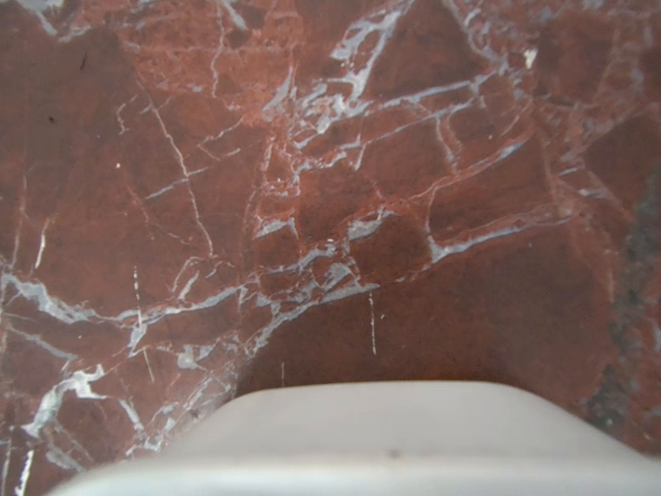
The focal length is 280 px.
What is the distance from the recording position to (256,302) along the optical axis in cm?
10.9

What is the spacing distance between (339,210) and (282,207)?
2.2cm

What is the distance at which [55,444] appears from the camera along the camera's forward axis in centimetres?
11.4

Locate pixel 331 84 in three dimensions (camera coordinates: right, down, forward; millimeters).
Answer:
(0, -60, 110)

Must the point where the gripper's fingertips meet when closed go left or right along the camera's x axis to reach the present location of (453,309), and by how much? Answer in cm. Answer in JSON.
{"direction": "right", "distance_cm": 4.6}

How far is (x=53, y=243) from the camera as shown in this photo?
0.392ft

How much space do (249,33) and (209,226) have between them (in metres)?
0.076

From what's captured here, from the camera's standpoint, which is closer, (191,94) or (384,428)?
(384,428)

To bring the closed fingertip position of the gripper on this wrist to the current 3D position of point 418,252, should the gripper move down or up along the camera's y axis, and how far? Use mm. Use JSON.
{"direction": "up", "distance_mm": 49}

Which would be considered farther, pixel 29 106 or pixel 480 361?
pixel 29 106

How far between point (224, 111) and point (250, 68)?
19mm

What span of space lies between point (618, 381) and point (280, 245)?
126mm

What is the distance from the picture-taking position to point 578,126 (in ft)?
0.328

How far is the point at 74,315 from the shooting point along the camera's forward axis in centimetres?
11.7

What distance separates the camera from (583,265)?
97mm

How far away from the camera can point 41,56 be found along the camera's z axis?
12.5 centimetres

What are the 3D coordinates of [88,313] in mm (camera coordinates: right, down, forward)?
(-101, 26, 116)

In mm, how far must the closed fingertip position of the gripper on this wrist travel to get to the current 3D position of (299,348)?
22

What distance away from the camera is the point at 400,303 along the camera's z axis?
4.05 inches

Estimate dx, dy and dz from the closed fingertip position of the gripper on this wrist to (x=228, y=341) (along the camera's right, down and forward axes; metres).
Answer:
(-0.039, -0.017, 0.015)

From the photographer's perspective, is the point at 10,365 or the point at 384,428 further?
the point at 10,365

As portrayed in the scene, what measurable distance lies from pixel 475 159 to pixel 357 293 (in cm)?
6.4

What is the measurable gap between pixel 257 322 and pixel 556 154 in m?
0.124

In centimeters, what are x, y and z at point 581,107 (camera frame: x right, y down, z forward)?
(9.0, -4.7, 10.0)

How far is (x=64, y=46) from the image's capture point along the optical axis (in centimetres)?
12.4
